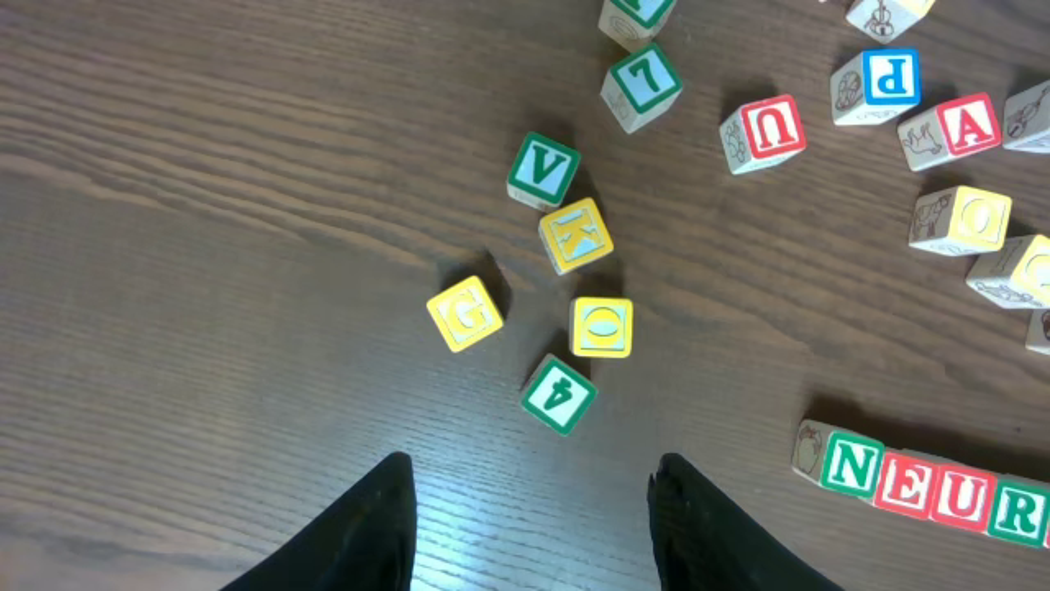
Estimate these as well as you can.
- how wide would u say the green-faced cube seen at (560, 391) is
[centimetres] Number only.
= 3.2
